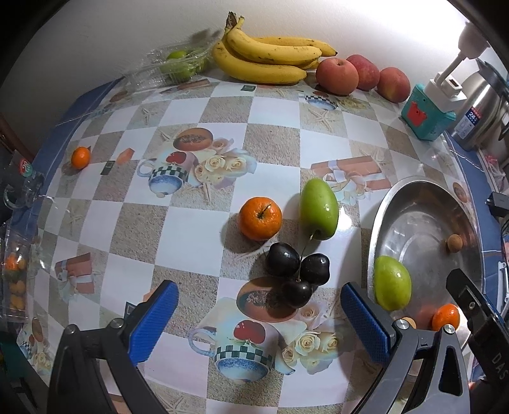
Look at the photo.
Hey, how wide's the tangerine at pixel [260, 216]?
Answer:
~1.4 inches
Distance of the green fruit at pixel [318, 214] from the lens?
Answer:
~5.9 inches
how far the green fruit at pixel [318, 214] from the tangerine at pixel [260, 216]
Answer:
~1.8 inches
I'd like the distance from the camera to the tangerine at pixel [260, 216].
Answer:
~6.1 inches
